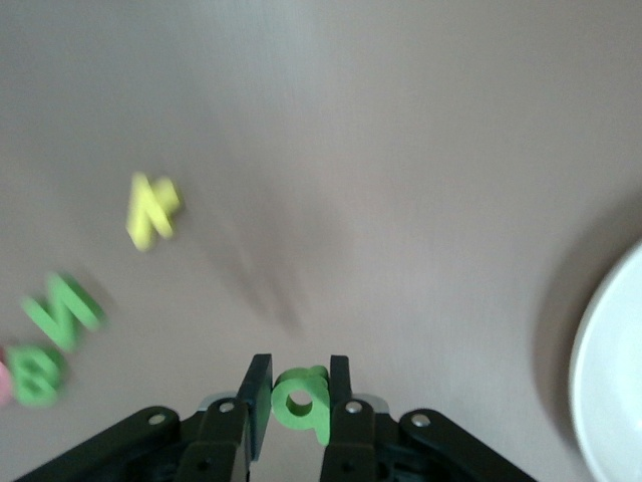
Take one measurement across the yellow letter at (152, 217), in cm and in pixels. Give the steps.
True span ≈ 4.0 cm
Edge pixels: (149, 248), (158, 178)
Apparent span = √((158 - 149)² + (248 - 178)²) = 71 px
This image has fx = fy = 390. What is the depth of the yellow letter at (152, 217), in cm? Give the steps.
Distance from the camera = focal length × true span / apparent span = 390 × 4.0 / 71 = 22.0 cm
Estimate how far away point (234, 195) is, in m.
0.214
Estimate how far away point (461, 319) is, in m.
0.223
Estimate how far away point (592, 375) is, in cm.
21.4
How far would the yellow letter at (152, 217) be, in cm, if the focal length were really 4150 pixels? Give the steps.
Distance from the camera = focal length × true span / apparent span = 4150 × 4.0 / 71 = 233.8 cm
